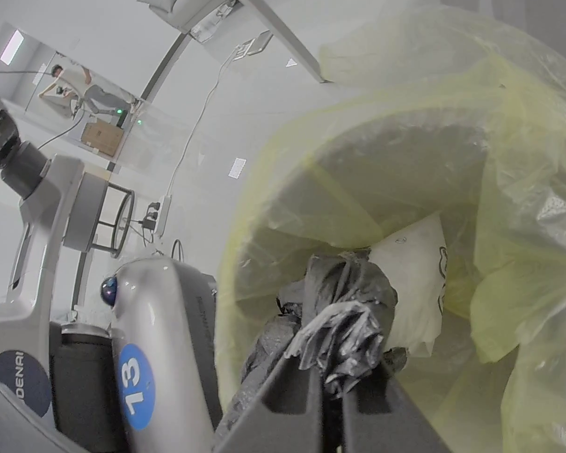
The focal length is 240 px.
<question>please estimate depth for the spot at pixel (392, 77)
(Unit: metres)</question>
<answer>About 0.385m from the camera.</answer>
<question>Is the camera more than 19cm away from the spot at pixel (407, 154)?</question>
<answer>no</answer>
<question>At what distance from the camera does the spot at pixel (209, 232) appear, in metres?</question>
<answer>Around 0.706m.</answer>
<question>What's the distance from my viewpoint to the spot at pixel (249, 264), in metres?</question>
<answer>Estimated at 0.166m.</answer>
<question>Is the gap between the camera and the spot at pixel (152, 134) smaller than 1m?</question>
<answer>no</answer>
